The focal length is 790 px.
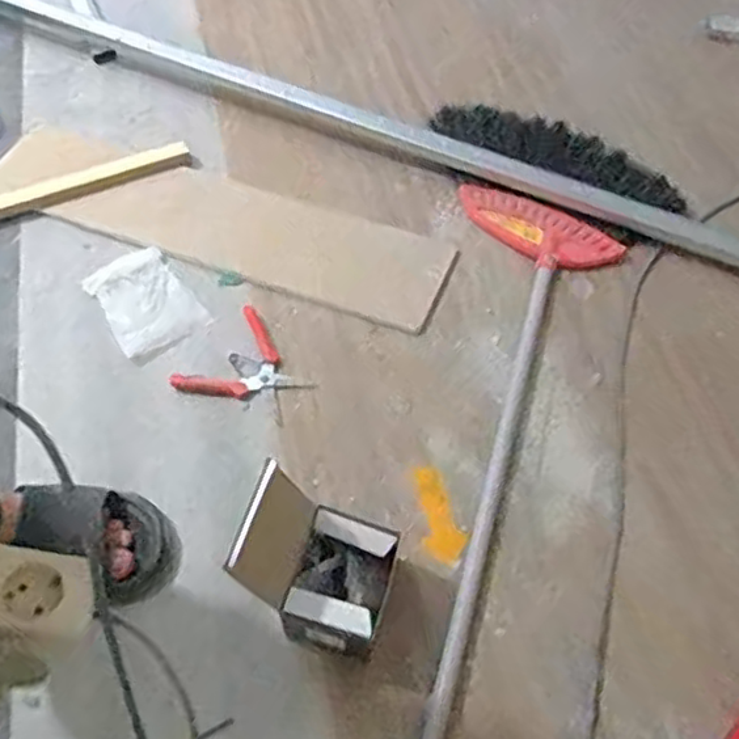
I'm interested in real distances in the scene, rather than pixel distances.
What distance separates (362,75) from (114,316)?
0.652 metres

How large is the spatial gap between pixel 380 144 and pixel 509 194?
21.3 centimetres

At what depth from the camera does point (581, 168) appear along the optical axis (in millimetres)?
1147

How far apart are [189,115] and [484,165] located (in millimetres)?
517

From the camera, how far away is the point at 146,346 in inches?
39.97

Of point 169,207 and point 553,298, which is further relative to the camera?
point 169,207

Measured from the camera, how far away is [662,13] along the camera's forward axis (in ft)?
5.100

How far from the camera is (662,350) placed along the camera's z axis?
1.017 meters

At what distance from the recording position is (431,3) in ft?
5.041

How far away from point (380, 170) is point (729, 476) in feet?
2.140

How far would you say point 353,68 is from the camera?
139.9cm

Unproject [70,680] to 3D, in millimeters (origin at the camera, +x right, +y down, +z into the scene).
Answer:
(-288, 299, 756)

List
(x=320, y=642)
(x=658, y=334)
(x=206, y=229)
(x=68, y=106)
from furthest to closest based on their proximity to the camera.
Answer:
(x=68, y=106)
(x=206, y=229)
(x=658, y=334)
(x=320, y=642)

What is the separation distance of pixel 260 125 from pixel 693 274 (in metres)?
0.714

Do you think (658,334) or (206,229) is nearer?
(658,334)

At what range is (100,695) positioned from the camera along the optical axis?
0.742 meters

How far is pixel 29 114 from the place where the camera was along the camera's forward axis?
1340 mm

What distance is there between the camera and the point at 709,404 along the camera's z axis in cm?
97.3

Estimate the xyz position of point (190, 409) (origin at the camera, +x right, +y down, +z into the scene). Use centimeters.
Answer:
(-21.9, 4.9, 96.1)

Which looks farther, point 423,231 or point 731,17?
point 731,17

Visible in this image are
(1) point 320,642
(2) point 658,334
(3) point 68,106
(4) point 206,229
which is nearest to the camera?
(1) point 320,642

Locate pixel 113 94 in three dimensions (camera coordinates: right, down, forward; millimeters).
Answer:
(-438, -469, 1345)

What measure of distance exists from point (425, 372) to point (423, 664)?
0.354 m
